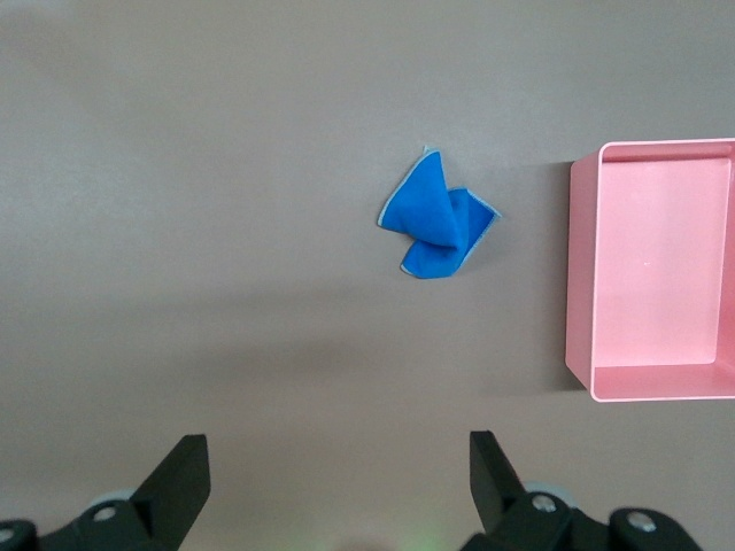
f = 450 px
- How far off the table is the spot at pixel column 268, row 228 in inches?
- Approx. 0.0 inches
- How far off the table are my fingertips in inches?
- Approx. 19.2 inches
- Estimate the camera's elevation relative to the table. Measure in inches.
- Approx. 25.2 inches
